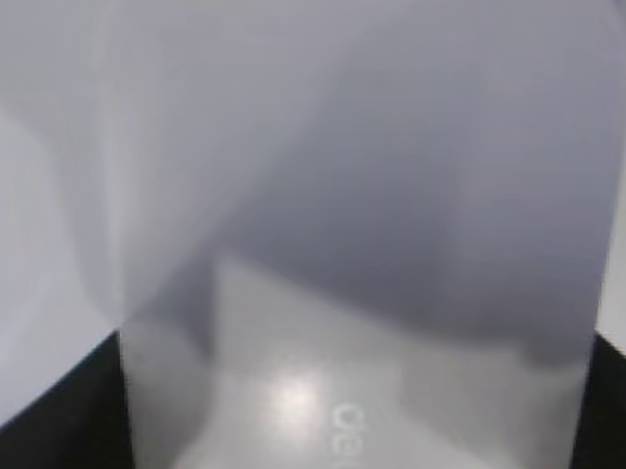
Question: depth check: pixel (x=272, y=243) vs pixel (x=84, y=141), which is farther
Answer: Pixel (x=84, y=141).

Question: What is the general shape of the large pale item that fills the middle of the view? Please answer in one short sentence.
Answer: It appears roughly rectangular, with nearly straight sides.

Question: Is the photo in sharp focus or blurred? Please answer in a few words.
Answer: It is blurred.

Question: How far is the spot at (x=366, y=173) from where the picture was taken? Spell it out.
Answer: Nine centimetres.

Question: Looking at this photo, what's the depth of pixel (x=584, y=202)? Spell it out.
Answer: Nine centimetres.

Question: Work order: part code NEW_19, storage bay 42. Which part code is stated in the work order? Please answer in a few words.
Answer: NEW_19

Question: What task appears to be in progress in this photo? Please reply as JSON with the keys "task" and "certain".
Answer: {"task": "holding or approaching a pale grey object at close range", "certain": false}

